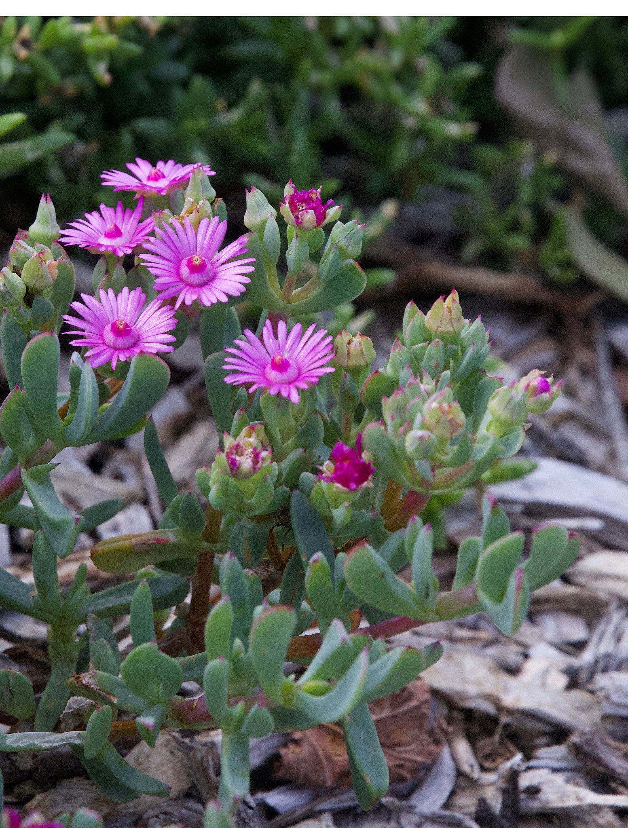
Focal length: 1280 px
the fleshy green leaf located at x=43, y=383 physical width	0.8 cm.
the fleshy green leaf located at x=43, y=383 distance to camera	31.5 cm.
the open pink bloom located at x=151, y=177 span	3.0 cm.
